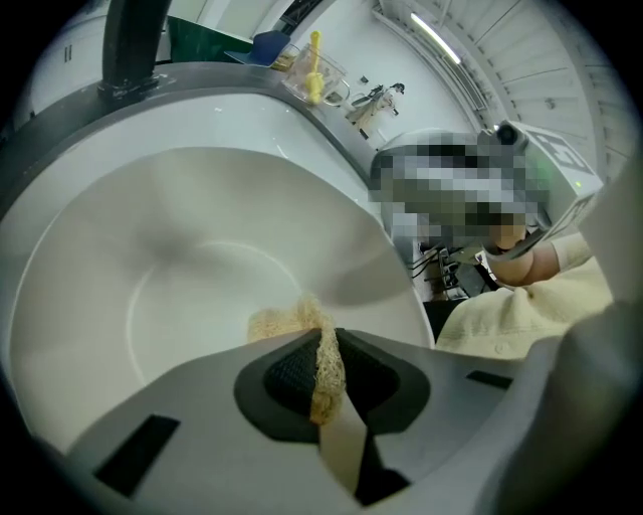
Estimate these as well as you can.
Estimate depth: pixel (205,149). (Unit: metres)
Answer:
0.114 metres.
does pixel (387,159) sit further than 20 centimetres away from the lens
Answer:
No.
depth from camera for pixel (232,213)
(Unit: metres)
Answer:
0.152 metres.
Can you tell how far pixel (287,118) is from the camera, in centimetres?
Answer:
19.6 centimetres.
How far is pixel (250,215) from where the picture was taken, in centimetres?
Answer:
15.9 centimetres.
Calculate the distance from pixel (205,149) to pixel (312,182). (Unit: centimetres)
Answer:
12.3 centimetres.
